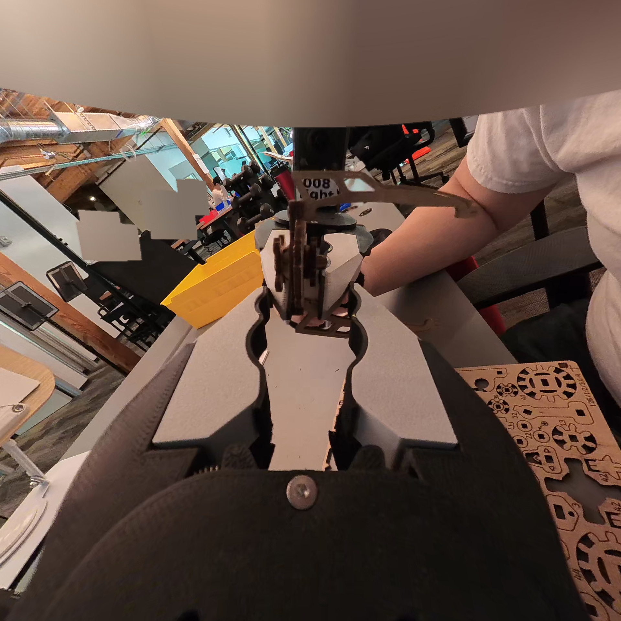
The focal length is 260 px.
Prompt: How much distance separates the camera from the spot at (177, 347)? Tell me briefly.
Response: Looking through the camera, the spot at (177, 347) is about 63.9 cm away.

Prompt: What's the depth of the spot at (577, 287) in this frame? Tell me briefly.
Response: From where the picture was taken, the spot at (577, 287) is about 39.1 cm away.

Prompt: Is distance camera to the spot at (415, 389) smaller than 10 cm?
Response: yes

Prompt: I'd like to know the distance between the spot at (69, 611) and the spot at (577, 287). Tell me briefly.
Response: Taking depth into account, the spot at (69, 611) and the spot at (577, 287) are 56.6 cm apart.

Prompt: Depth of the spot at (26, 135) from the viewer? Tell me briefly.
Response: From where the picture was taken, the spot at (26, 135) is about 321.6 cm away.

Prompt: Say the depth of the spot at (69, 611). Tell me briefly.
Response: Measured from the camera, the spot at (69, 611) is 3.8 cm away.

